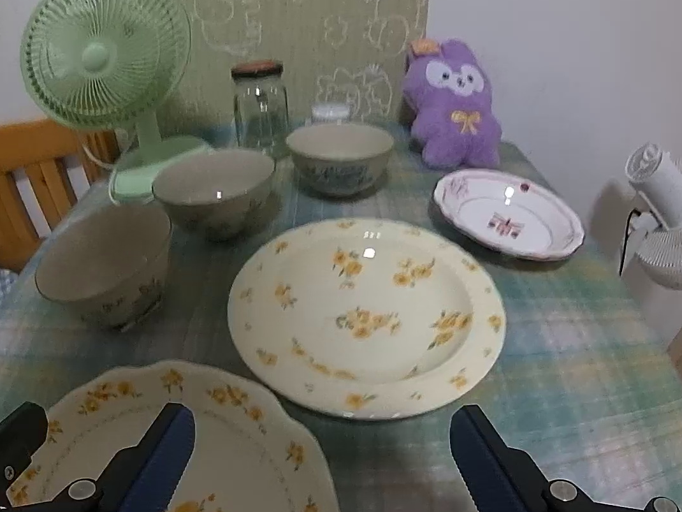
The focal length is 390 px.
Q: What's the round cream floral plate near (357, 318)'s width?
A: 20.2 centimetres.
